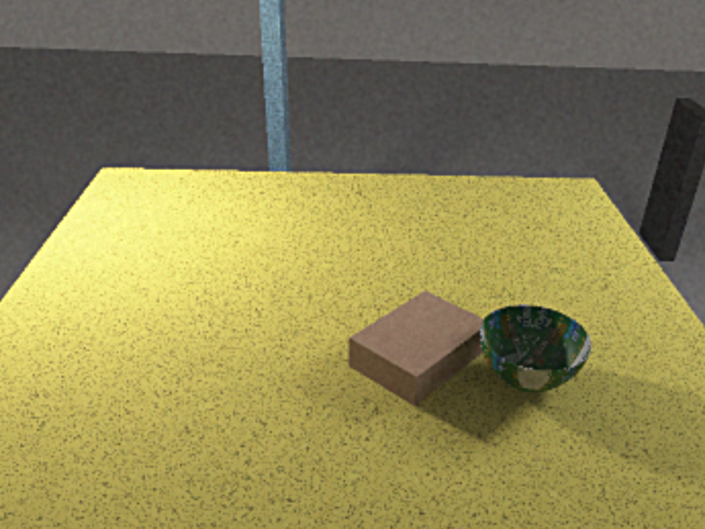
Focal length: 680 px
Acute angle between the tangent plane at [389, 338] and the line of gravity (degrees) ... 90°
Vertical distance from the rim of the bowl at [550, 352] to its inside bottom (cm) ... 7.6 cm
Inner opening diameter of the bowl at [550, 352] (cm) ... 15.2 cm
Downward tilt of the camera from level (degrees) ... 31°
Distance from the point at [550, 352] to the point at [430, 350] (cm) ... 19.1 cm
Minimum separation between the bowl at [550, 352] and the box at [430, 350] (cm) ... 0.9 cm
